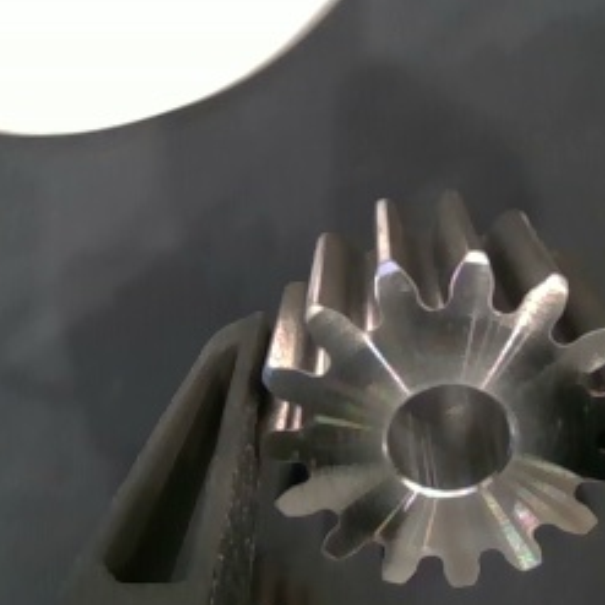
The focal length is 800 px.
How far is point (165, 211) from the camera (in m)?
0.176
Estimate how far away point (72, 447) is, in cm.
19.9
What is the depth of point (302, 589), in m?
0.226
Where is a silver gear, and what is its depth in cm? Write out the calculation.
Pixel: (427, 385)
Edge pixels: (265, 367), (586, 412)
Apparent size = sqrt((586 - 265)**2 + (412 - 367)**2) = 324 px
Actual size ~ 4.1 cm
Depth = focal length * actual size / apparent size = 800 * 4.1 / 324 = 10.1 cm
